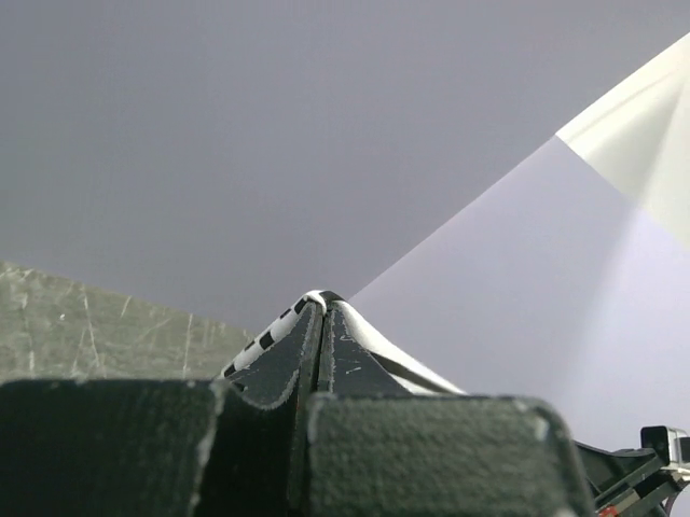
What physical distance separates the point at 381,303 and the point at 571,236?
0.473 m

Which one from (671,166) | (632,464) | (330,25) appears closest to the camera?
(632,464)

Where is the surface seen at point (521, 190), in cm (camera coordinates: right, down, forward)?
(42.0, -16.8, 99.3)

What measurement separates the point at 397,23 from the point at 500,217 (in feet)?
1.703

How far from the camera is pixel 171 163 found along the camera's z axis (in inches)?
27.23

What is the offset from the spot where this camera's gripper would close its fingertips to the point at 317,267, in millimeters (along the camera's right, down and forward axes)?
(-57, -2, 876)

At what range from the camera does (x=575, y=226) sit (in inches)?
35.30

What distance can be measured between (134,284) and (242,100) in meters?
0.439

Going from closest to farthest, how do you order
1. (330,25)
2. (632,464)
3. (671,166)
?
(632,464)
(330,25)
(671,166)

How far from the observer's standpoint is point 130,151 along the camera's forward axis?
65.1 cm

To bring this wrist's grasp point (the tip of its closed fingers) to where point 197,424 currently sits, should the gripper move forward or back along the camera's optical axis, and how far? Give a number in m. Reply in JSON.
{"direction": "back", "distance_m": 0.116}

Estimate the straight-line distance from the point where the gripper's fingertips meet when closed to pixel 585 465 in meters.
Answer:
0.411

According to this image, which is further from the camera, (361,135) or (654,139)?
(654,139)

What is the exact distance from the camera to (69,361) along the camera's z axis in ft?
2.197

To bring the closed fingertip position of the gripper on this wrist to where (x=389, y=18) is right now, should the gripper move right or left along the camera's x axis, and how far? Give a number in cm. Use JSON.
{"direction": "right", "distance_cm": 7.8}

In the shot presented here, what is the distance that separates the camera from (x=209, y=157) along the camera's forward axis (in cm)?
70.8

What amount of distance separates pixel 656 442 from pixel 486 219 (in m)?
0.638

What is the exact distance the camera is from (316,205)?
0.877 meters

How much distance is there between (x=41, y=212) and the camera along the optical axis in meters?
0.667

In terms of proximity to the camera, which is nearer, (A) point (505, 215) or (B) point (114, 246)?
(B) point (114, 246)

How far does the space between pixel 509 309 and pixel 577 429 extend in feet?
0.850

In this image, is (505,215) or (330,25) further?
(505,215)

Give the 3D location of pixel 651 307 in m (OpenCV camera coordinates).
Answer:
(0.570, 0.086, 0.772)

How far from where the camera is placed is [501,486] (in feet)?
0.096

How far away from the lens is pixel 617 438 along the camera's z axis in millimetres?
730

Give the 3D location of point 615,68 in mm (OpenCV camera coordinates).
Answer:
(578, -411, 887)

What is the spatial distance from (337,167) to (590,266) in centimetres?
55.0
